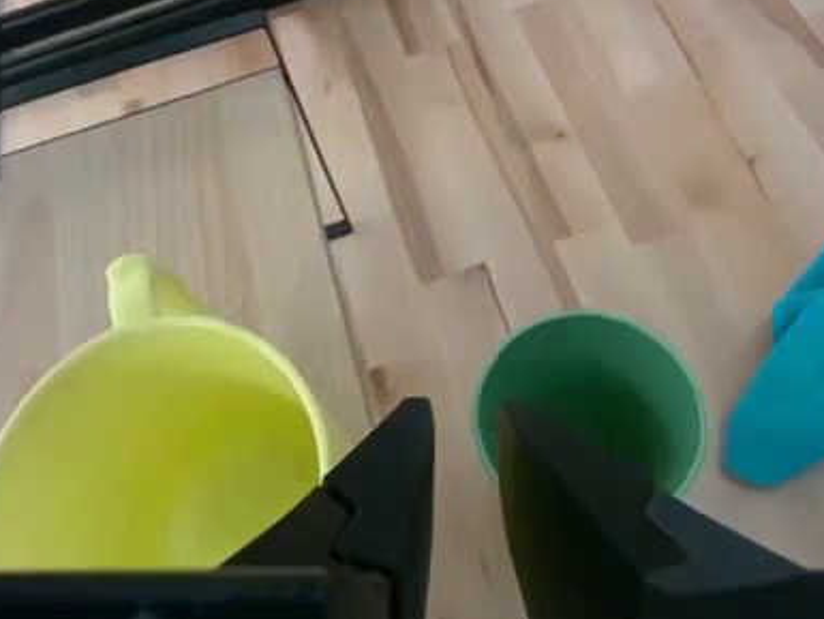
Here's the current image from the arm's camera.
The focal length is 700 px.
left/right shift for the yellow mug located at x=165, y=446 (cm; count right as positive): -8.1
the green cup located at x=583, y=365 side-to-side offset from the jaws (cm; positive means right): +7.2
remaining stroke from the gripper tips to the yellow mug located at x=165, y=446 (cm): 8.4
fingers to the green cup located at x=583, y=365 forward along the gripper's pointing direction (cm): 19.3
